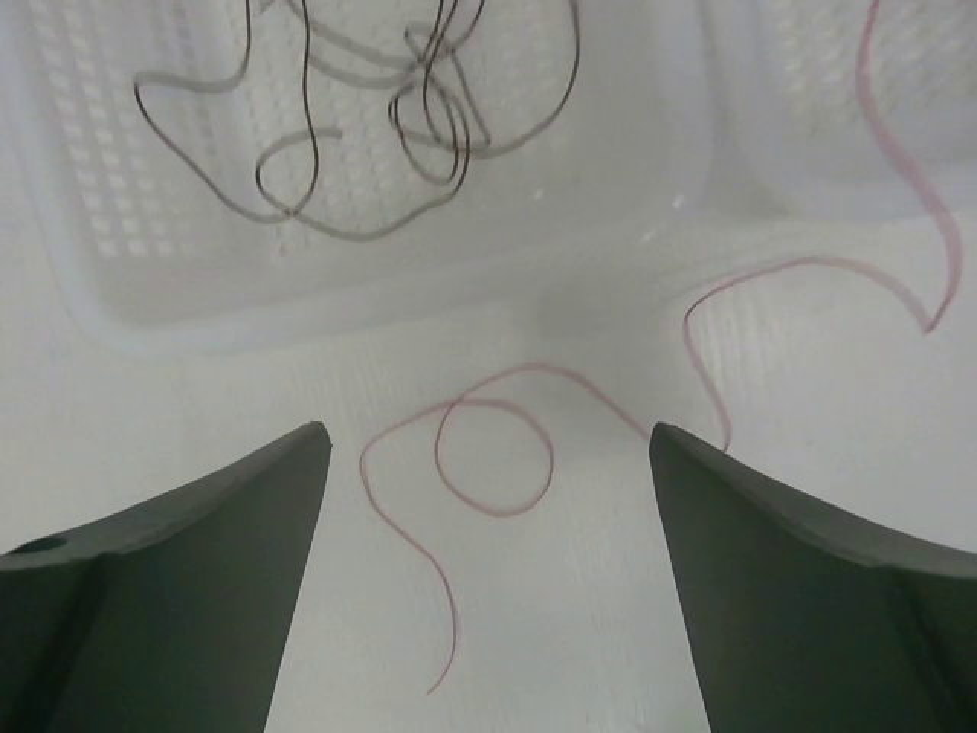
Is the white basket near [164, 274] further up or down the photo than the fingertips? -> up
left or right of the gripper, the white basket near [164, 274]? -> left
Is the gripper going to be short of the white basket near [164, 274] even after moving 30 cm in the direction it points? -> nope
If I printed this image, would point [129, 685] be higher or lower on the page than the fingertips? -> lower
